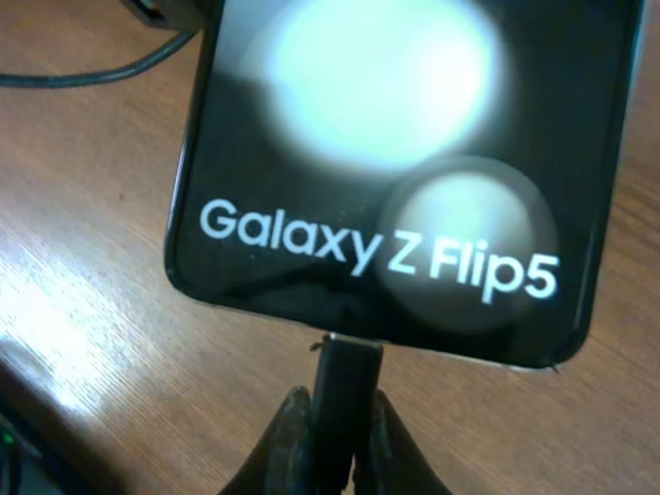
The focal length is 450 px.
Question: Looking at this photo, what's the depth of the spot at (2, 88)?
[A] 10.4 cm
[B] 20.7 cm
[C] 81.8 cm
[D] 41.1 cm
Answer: D

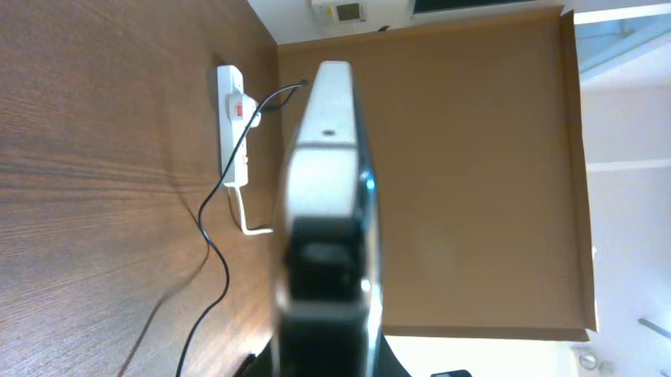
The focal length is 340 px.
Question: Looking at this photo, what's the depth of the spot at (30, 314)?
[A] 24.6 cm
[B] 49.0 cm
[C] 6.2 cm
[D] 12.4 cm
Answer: A

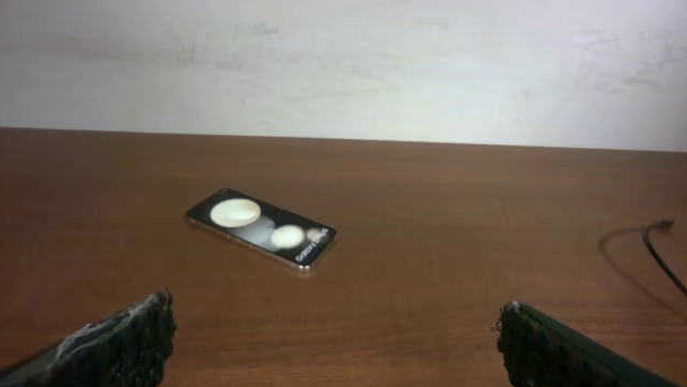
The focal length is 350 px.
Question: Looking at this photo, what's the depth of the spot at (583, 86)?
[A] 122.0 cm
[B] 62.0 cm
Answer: B

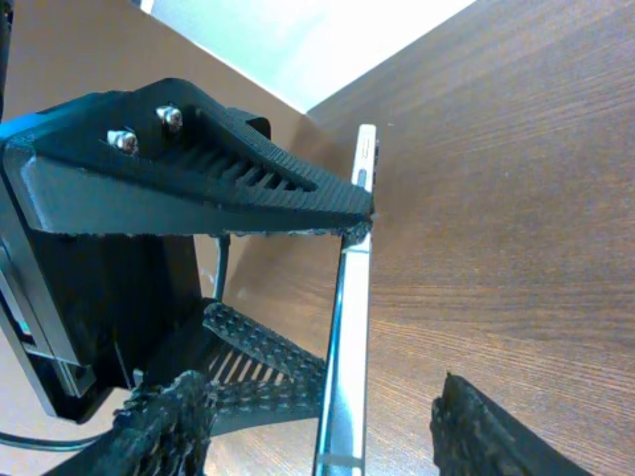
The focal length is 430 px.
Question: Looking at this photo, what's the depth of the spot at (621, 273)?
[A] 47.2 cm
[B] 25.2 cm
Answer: B

